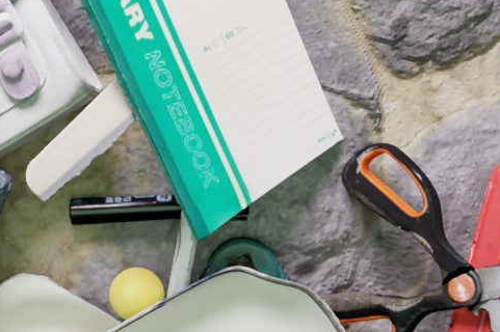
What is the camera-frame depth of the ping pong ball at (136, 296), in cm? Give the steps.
Edge pixels: (109, 304), (158, 276)
Real size across the line of sight ~ 4.1 cm
Size in pixels = sqrt((158 - 109)**2 + (304 - 276)**2) = 56 px
Focal length ~ 950 px
Distance from the camera = focal length * real size / size in pixels = 950 * 4.1 / 56 = 69.6 cm
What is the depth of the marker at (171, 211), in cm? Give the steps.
Edge pixels: (69, 213), (250, 207)
Real size across the line of sight ~ 13.3 cm
Size in pixels = sqrt((250 - 69)**2 + (213 - 207)**2) = 181 px
Distance from the camera = focal length * real size / size in pixels = 950 * 13.3 / 181 = 69.8 cm
